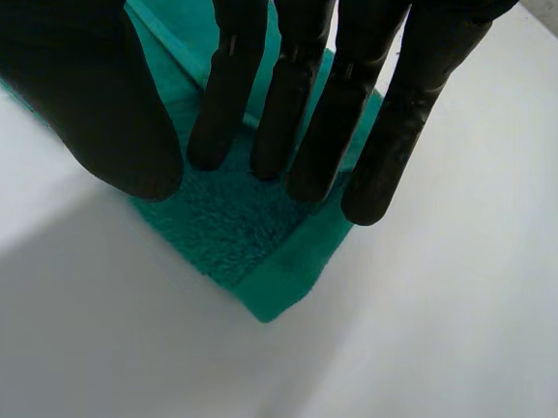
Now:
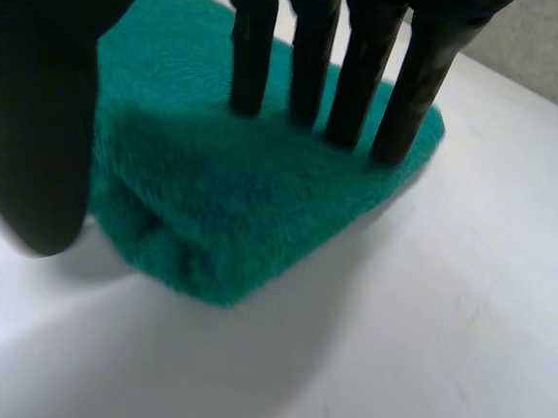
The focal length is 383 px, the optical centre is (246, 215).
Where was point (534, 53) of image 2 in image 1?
out of view
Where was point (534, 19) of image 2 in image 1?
out of view
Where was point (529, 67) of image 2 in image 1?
out of view
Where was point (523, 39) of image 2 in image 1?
out of view
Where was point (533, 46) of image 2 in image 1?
out of view
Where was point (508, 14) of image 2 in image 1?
out of view
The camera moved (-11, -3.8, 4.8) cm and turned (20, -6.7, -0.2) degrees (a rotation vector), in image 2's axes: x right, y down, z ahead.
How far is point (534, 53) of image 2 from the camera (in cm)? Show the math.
Match in image 1: out of view, so can't triangulate
Depth by eye ≈ 53.9 cm
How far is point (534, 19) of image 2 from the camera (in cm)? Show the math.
Match in image 1: out of view, so can't triangulate
Depth by eye ≈ 52.8 cm
